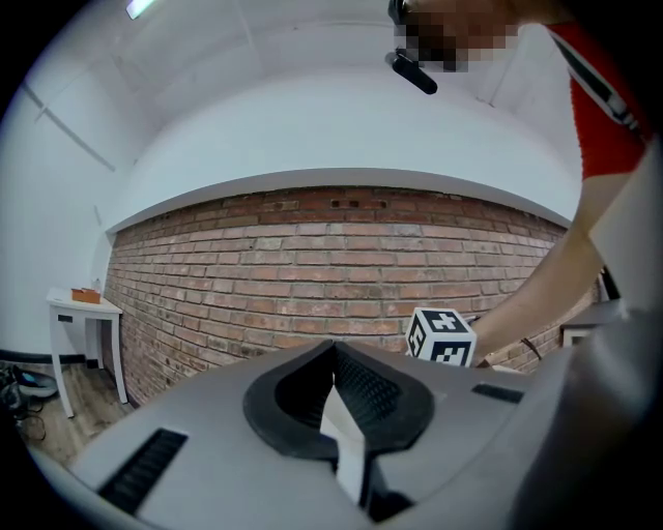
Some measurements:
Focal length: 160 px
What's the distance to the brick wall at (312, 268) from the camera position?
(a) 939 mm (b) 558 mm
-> (b) 558 mm
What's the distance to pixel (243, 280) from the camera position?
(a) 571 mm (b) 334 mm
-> (a) 571 mm
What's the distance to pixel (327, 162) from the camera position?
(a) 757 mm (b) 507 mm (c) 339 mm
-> (b) 507 mm
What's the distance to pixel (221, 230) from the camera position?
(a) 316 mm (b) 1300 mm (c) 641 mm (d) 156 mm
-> (c) 641 mm
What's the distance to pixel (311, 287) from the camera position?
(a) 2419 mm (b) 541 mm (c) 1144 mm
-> (b) 541 mm
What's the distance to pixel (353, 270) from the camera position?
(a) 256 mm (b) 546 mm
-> (b) 546 mm
